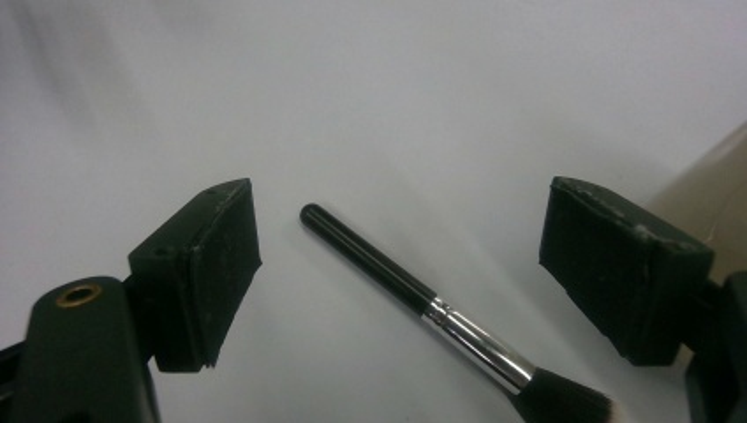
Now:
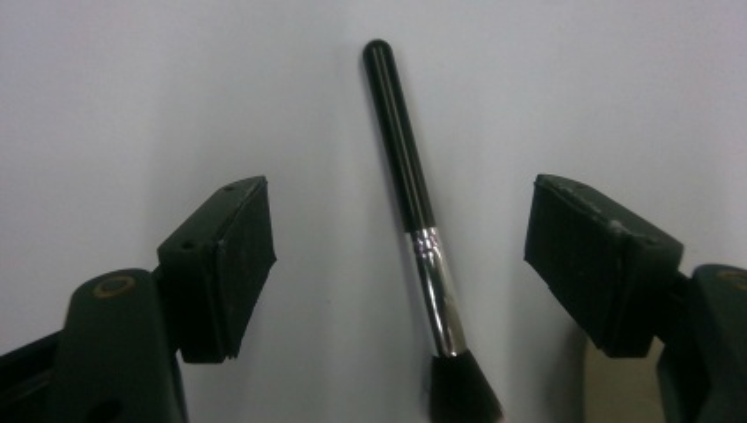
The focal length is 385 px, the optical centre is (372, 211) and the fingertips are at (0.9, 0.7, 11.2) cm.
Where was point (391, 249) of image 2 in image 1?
[416, 334]
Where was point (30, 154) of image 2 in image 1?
out of view
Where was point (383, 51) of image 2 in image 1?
[314, 210]
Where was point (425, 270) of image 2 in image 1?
[455, 334]
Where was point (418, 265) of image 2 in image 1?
[449, 334]
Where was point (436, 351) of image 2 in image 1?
[515, 389]
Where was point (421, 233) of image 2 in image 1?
[431, 307]
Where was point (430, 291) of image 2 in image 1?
[475, 350]
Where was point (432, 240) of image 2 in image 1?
[444, 307]
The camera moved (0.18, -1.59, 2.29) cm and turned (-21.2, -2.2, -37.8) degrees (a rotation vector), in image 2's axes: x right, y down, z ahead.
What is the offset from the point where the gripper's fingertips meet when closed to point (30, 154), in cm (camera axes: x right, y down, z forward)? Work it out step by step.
Match in image 1: out of view, so can't triangulate
Depth ≈ 14.6 cm
Right of the camera = (x − centre x) × depth / focal length = (30 − 372) × 14.6 / 385 = -13.0 cm
Down from the camera = (y − centre y) × depth / focal length = (154 − 211) × 14.6 / 385 = -2.2 cm
From the fingertips = (right, down, depth) − fingertips = (-13.0, -2.2, 14.6) − (0.9, 0.7, 11.2) = (-13.9, -2.9, 3.4) cm
Between the fingers? no
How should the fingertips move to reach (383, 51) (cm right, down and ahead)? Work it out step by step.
Match in image 1: (314, 210)
Lens distortion: small
Without the rotation = (314, 210) rotated by (21.2, 2.2, 37.8) degrees = (386, 37)
Shift in y = 37 − 51 = -14 px
Pixels from centre = 37 − 211 = -174 px
Depth = (focal length × move down − pixels from centre × move ahead) / shift = (385 × (-1.59) − (-174) × 2.29) / (-14) = (-612.15 − (-398.46)) / (-14) = -213.69 / (-14) = 15.3 cm
Right of the camera = (x − centre x) × depth / focal length = (383 − 372) × 15.3 / 385 = 0.4 cm
Down from the camera = (y − centre y) × depth / focal length = (51 − 211) × 15.3 / 385 = -6.4 cm
From the fingertips = (right, down, depth) − fingertips = (0.4, -6.4, 15.3) − (0.9, 0.7, 11.2) = (-0.5, -7.1, 4.1) cm
Between the fingers? no
